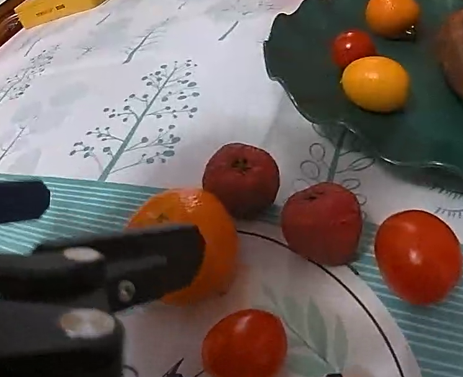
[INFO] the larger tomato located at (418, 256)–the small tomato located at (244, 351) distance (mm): 67
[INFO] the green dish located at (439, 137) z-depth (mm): 180
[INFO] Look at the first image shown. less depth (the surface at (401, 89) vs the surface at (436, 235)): surface at (436, 235)
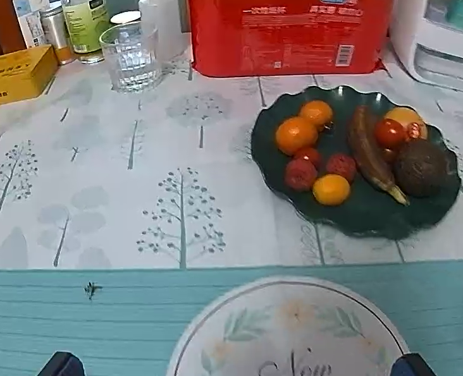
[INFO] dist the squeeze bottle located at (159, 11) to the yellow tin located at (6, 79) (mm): 261
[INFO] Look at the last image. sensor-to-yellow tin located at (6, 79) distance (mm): 532
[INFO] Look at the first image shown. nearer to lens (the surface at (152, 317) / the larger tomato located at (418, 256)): larger tomato located at (418, 256)
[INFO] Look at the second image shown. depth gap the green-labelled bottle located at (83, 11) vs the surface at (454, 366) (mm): 280
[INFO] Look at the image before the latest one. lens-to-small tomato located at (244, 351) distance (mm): 111
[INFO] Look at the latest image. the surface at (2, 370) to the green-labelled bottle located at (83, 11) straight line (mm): 523
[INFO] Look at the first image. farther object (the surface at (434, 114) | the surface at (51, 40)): surface at (51, 40)
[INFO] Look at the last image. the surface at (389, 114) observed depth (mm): 428
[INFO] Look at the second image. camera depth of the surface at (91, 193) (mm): 409
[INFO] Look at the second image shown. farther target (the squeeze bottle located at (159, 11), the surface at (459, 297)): squeeze bottle located at (159, 11)
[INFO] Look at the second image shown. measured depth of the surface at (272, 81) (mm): 553
